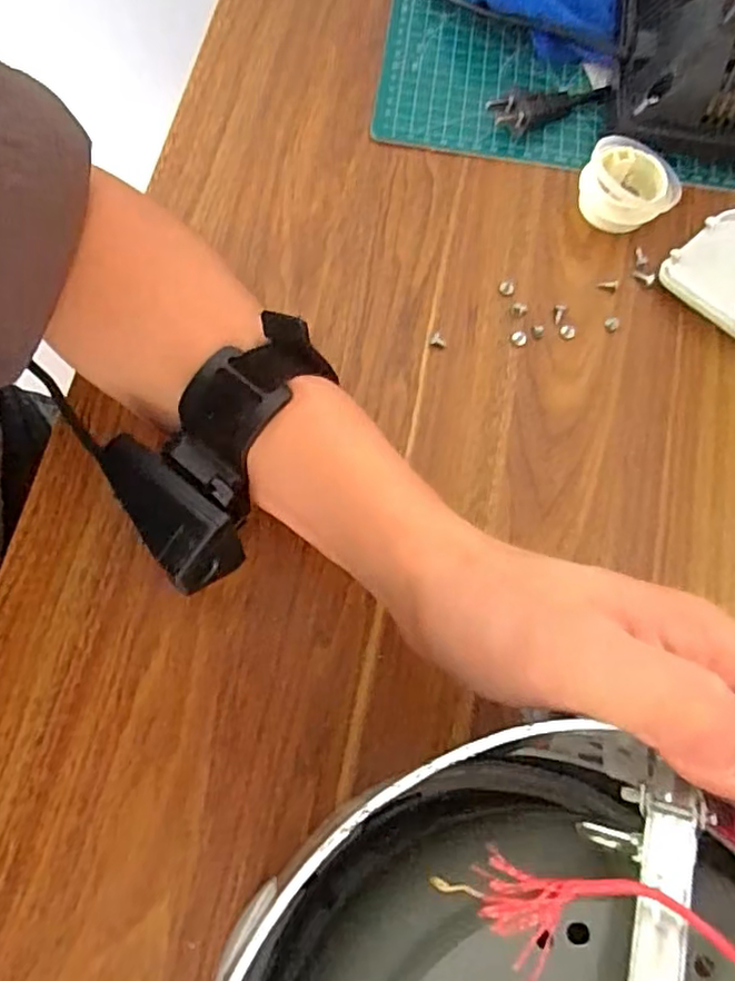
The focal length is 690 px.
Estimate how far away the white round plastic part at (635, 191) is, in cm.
38.7
